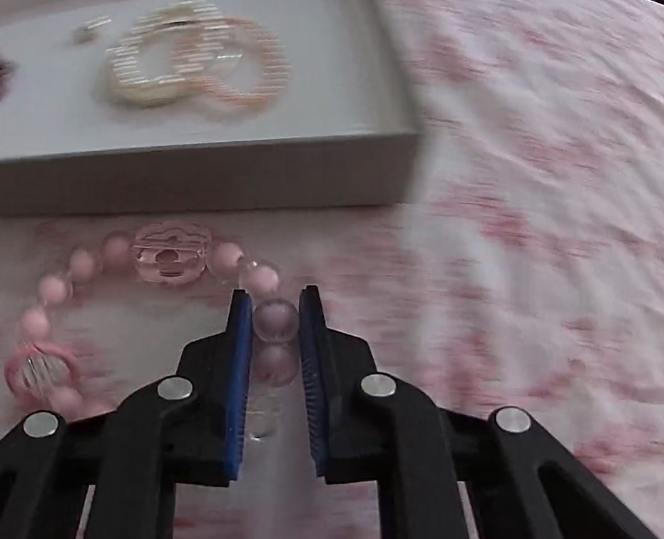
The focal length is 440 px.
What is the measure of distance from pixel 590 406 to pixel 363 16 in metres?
0.204

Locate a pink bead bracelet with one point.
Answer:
(106, 300)

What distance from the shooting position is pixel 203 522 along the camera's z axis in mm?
100

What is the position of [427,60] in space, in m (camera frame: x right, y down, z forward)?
(0.051, -0.103, 0.202)

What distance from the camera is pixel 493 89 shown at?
0.636 feet

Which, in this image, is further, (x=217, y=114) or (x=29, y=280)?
(x=217, y=114)

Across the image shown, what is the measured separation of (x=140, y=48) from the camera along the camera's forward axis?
0.195m

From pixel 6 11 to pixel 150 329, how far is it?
0.291m

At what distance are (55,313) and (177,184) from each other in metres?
0.060

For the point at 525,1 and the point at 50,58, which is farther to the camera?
the point at 525,1

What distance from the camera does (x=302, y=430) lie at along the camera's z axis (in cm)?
11.5

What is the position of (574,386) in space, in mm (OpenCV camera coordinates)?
(78, 40, 123)

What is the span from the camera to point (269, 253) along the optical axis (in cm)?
14.2

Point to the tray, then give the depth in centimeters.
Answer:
(133,186), 13.0 centimeters

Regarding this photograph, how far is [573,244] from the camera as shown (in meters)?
0.150

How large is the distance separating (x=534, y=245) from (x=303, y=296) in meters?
0.089

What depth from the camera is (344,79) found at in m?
0.188

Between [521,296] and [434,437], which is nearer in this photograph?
[434,437]

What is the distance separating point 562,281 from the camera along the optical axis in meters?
0.142
